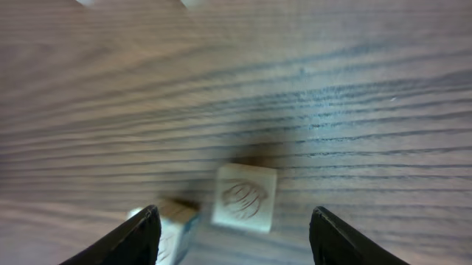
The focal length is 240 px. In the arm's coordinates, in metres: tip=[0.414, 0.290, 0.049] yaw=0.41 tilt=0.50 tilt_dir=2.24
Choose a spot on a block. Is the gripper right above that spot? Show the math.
Block: pixel (246, 182)
Going straight down, the gripper lands at: (246, 191)
Gap right in the picture ≈ 0.000 m
Gap up in the picture ≈ 0.005 m
Picture right, in the arm's axes = (cos(yaw), sin(yaw)) = (cos(0.41), sin(0.41)) = (0.917, 0.399)
Picture up, in the arm's axes = (-sin(yaw), cos(yaw)) = (-0.399, 0.917)
Move = gap right × picture right + gap up × picture up = 0.000 × (0.917, 0.399) + 0.005 × (-0.399, 0.917) = (-0.002, 0.005) m
Goal = tip + move = (0.414, 0.290) + (-0.002, 0.005) = (0.412, 0.295) m
Length of the move = √((-0.002)² + 0.005²) = 0.005 m
Lined up (within 0.02 m)? 0.005 < 0.02, so yes
